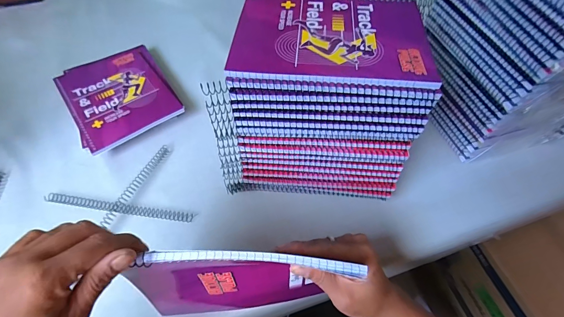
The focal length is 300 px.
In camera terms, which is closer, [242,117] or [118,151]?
[242,117]

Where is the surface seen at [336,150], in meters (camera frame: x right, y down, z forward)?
(0.063, -0.009, 0.348)

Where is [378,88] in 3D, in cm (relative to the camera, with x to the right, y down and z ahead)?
(8.8, -6.4, 27.7)

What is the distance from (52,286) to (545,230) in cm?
94.2

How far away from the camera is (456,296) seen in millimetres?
894

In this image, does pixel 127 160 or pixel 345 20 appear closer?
pixel 345 20

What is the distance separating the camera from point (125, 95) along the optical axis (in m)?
0.495

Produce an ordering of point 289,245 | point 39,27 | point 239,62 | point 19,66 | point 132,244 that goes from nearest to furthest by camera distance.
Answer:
point 132,244 < point 289,245 < point 239,62 < point 19,66 < point 39,27

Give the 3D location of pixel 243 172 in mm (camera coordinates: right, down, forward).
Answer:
(-49, 17, 384)

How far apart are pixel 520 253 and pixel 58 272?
0.889m

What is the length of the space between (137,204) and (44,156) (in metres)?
0.190

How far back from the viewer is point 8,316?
175mm

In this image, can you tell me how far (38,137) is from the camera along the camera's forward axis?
1.612ft

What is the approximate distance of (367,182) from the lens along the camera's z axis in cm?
38.2

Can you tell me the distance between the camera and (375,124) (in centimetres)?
30.9

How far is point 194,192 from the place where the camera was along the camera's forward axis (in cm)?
42.4

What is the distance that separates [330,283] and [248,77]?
0.663ft

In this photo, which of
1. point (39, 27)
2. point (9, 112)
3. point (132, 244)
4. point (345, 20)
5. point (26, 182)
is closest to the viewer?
point (132, 244)

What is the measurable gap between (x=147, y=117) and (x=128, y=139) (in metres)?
0.045

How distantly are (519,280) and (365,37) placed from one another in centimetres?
71.9

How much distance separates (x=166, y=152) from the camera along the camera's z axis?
0.458 m

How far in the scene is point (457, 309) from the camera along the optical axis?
0.894 metres

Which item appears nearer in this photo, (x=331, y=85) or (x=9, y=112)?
(x=331, y=85)
